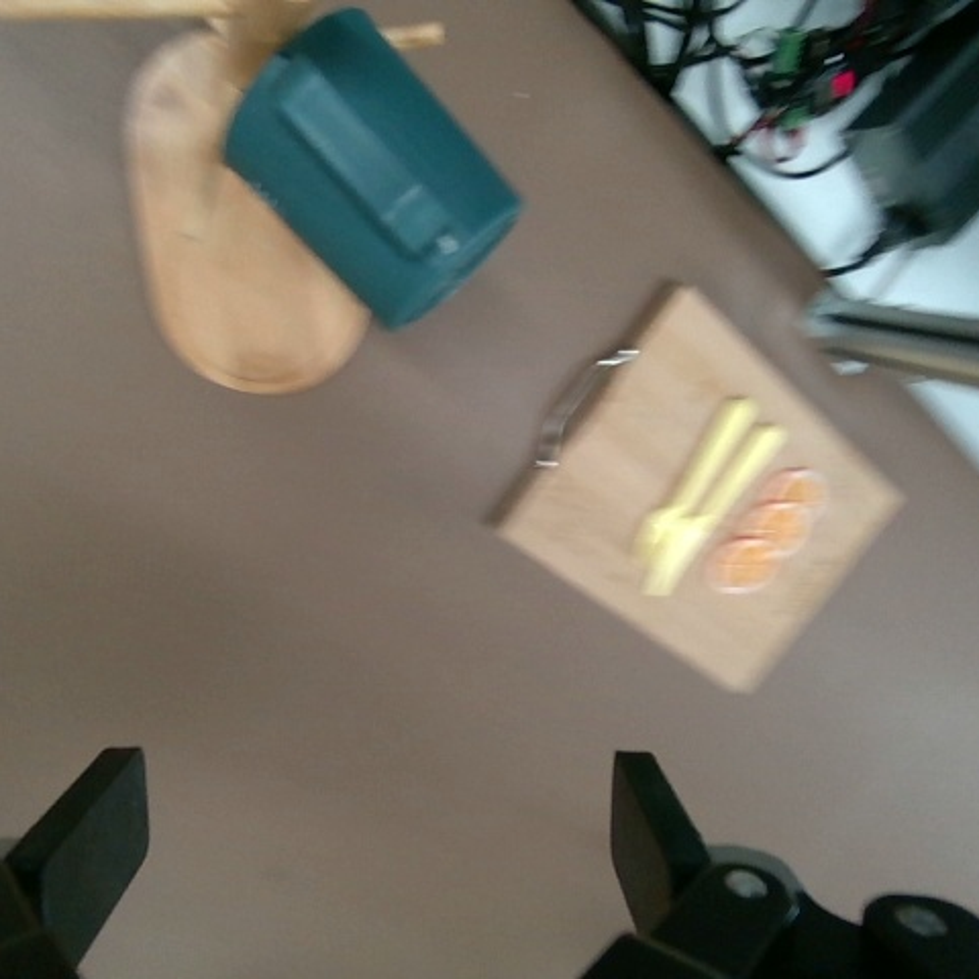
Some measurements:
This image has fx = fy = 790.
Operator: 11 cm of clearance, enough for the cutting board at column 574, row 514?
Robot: No.
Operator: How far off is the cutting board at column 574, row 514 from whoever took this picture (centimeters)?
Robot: Approximately 63.9 cm.
